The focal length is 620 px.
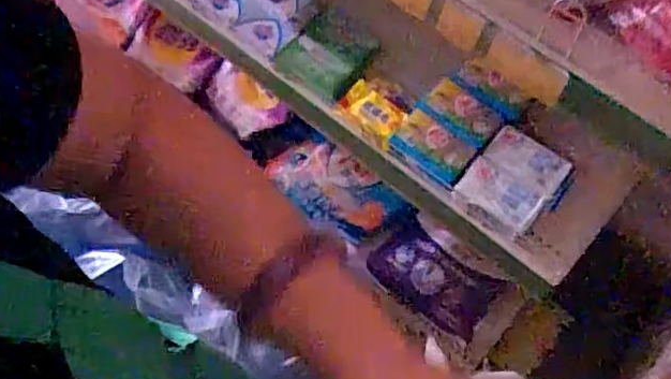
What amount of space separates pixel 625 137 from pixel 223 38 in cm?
72.1

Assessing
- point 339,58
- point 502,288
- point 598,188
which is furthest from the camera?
point 502,288

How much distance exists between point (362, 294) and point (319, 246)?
5.21 inches

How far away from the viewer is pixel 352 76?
1.029 meters

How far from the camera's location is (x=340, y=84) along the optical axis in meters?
1.048

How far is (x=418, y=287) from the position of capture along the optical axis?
3.959 feet

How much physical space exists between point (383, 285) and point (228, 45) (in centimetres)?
55.0

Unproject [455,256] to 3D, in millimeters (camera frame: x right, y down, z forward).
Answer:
(227, 126, 1179)

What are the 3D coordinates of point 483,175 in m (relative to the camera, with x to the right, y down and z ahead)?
(0.219, -0.021, 0.912)

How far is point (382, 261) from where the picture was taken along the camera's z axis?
1.225 m

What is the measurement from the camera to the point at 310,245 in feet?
4.258

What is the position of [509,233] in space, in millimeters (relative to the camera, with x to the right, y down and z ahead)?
(254, 64, 900)

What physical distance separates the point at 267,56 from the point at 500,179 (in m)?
0.468

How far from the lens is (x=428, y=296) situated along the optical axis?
1209 millimetres

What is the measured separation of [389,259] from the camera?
1.213 m

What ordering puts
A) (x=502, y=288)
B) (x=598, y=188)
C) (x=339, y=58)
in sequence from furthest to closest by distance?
(x=502, y=288), (x=339, y=58), (x=598, y=188)

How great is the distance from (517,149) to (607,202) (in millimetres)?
149

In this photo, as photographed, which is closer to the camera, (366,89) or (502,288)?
(366,89)

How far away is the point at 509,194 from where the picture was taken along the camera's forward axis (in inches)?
34.84

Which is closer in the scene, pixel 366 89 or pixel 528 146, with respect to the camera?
pixel 528 146

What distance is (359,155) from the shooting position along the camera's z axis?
1.195m

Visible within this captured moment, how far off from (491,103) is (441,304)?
441 mm
